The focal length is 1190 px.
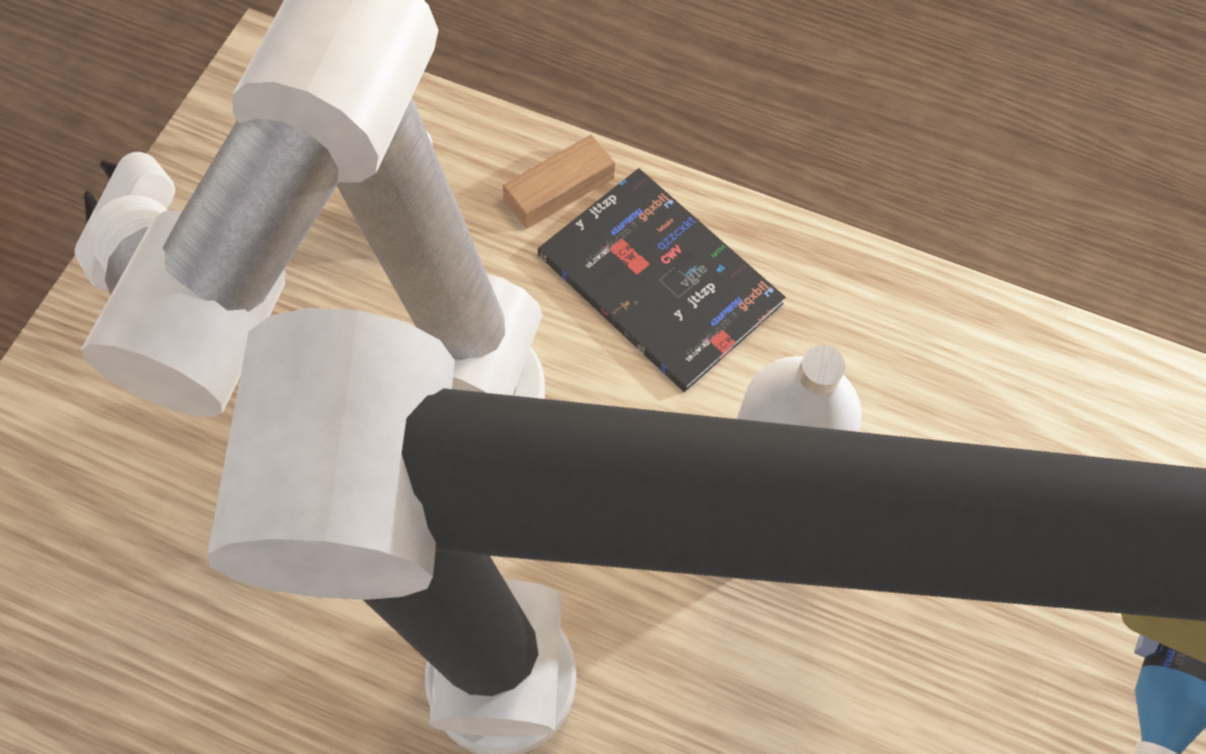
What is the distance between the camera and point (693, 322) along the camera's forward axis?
115.9 cm

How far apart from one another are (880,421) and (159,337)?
0.681 m

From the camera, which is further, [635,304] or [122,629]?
[635,304]

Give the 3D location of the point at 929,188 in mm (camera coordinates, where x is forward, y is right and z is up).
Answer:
(2124, 582, 337)

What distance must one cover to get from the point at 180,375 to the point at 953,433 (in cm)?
72.2

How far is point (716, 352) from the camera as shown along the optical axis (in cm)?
114.7

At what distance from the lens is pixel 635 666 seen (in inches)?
40.69

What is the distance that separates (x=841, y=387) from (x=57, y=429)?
72.6 cm

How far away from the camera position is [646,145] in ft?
7.029

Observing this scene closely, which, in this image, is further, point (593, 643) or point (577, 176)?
point (577, 176)

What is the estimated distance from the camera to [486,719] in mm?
882

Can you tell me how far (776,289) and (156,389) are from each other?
2.045 feet

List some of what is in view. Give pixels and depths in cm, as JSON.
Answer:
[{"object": "block", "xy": [559, 181], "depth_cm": 120.3}]

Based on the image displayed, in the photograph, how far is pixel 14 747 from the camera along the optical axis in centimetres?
98.9

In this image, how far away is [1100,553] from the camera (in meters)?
0.538

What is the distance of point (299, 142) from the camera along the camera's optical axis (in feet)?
2.325

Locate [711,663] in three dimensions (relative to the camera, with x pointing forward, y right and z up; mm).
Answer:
(1037, 95, -250)

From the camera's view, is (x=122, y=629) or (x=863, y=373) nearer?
(x=122, y=629)
